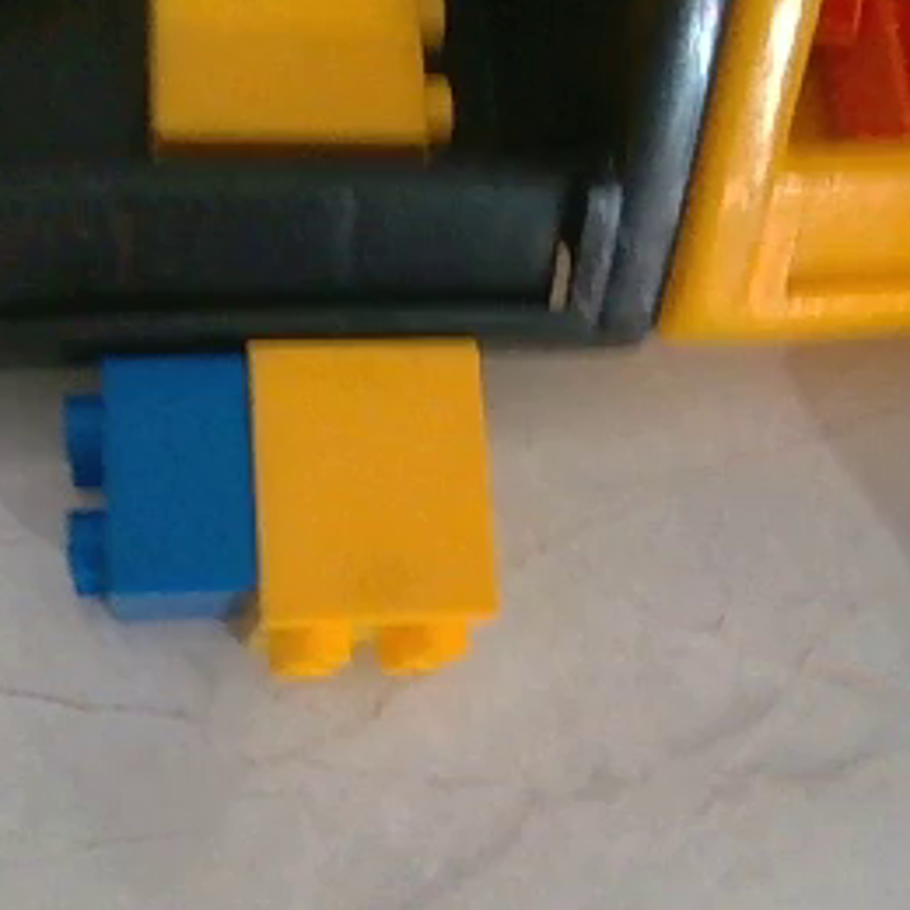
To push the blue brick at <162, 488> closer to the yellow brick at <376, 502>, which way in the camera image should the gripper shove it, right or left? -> right
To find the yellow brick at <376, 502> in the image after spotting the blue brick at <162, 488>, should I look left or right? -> right
